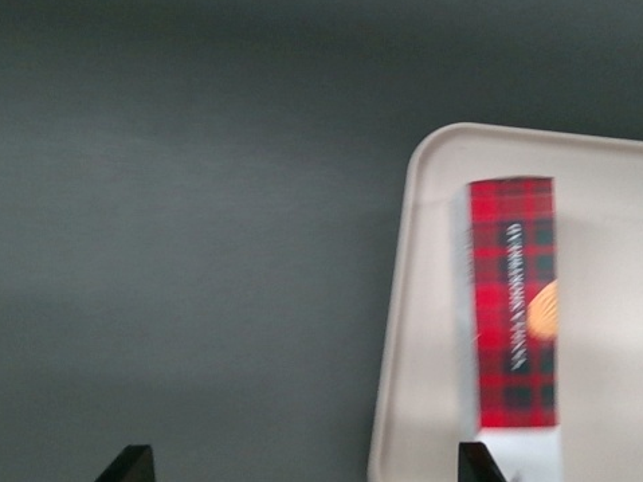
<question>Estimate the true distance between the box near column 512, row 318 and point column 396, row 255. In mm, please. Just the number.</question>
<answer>123</answer>
